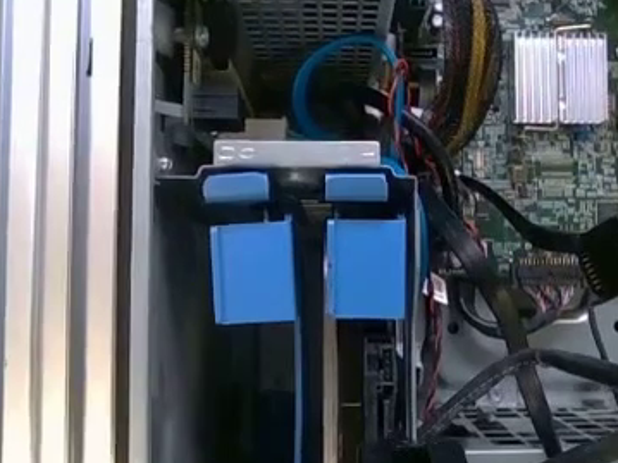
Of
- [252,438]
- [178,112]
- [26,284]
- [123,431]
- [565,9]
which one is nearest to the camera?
[123,431]

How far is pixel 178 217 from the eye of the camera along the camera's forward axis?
196 millimetres

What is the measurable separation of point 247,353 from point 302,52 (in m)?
0.135

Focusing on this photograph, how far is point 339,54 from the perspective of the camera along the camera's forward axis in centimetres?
24.6

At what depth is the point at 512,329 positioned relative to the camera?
0.209m

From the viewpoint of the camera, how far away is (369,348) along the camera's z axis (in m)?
0.182

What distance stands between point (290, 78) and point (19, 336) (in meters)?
0.185

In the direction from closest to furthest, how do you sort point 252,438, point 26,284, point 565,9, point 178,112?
point 178,112 < point 252,438 < point 565,9 < point 26,284

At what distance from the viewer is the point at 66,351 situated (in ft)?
1.106

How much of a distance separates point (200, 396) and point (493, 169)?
0.556 ft

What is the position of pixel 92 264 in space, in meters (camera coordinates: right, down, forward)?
(-0.106, 0.016, 0.341)

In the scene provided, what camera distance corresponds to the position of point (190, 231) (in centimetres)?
21.2

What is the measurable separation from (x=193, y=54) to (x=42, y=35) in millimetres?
186

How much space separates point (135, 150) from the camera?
171mm

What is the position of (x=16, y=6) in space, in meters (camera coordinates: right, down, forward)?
(-0.146, -0.113, 0.354)

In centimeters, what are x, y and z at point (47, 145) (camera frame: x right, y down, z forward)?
(-12.9, -4.2, 34.7)

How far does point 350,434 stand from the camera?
179 mm

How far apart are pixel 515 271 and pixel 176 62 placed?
18.3 centimetres

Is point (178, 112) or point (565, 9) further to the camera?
point (565, 9)

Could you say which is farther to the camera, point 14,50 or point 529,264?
point 14,50

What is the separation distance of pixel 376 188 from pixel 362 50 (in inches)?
3.28

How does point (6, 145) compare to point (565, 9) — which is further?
point (6, 145)

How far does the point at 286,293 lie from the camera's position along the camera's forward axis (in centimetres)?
17.8
